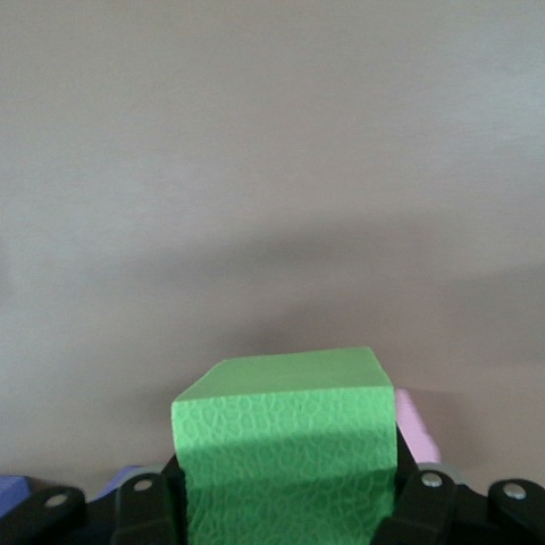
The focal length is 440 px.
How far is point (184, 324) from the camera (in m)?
0.35
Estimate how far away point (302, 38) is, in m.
0.29
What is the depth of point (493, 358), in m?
0.31
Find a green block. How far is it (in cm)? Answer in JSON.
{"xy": [285, 437], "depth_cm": 11.1}
